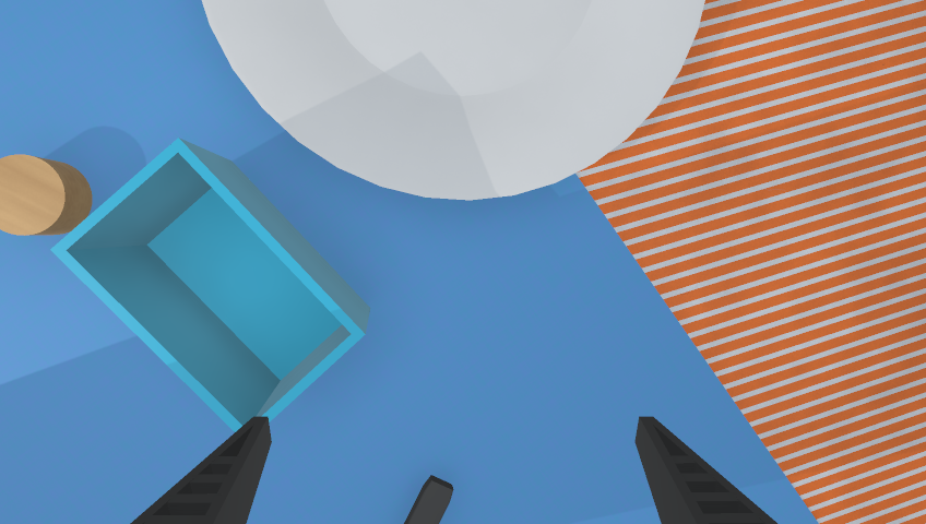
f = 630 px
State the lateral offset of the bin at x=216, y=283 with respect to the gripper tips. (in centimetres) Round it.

left by 11

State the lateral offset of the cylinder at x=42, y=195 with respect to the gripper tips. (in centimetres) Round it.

left by 17

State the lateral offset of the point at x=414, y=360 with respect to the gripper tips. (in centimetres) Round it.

left by 2

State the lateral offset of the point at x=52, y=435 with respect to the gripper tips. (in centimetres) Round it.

left by 19

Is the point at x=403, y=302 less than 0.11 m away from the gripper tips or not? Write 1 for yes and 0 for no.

0

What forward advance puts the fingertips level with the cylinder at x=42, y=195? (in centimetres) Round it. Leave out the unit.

12

